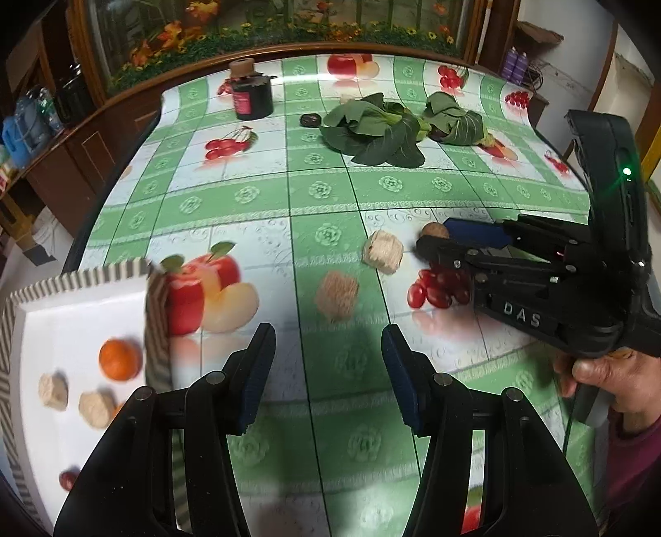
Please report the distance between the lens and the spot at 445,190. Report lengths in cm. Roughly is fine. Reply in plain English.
From where the picture was taken, the spot at 445,190 is about 23 centimetres away.
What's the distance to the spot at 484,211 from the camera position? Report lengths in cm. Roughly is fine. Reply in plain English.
The camera is separated from the spot at 484,211 by 22 centimetres.
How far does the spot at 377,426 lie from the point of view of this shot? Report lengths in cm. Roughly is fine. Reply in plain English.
Looking through the camera, the spot at 377,426 is about 13 centimetres away.
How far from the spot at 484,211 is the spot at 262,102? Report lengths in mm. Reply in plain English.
Measured in 3D, the distance from the spot at 262,102 to the spot at 484,211 is 311 millimetres.
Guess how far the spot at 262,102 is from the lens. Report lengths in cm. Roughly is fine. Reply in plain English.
The distance from the camera to the spot at 262,102 is 29 centimetres.
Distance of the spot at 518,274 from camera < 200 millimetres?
yep
